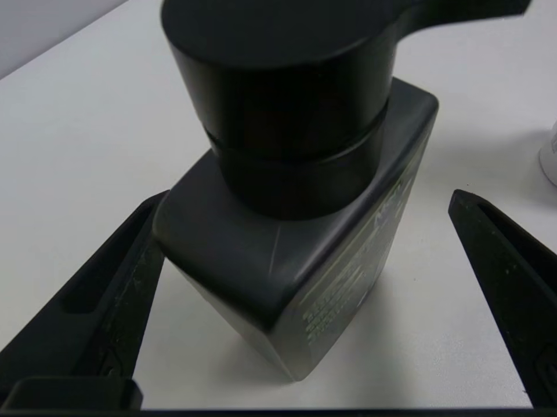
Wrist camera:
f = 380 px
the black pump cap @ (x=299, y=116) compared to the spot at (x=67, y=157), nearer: the black pump cap @ (x=299, y=116)
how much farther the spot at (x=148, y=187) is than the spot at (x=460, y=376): 0.067 m
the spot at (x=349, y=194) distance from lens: 0.069 m
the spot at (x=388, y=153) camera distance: 0.077 m
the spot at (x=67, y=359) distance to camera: 0.065 m
